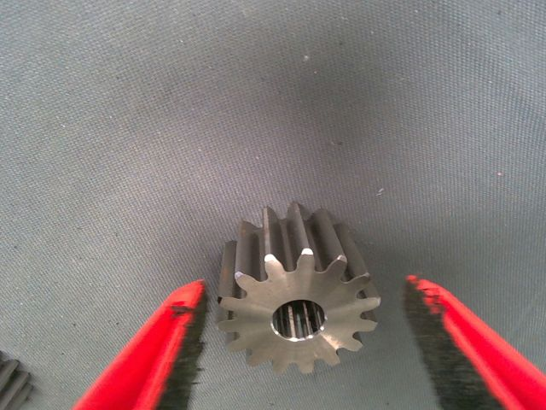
The camera is separated from the darker steel larger gear at x=298, y=289 by 9 cm.
The camera is separated from pixel x=14, y=332 by 13 cm.
The camera sees pixel x=458, y=119 at a depth of 11 cm.
Of pixel x=15, y=347 and pixel x=367, y=109, the one nearer the lens is pixel x=367, y=109.
The camera depth at pixel x=237, y=203 is 11 cm.
Between pixel x=90, y=43 and pixel x=192, y=227, the lens is nearest to pixel x=90, y=43.
Measured point to point, pixel x=237, y=203 and the darker steel larger gear at x=298, y=289 are 4 cm apart.
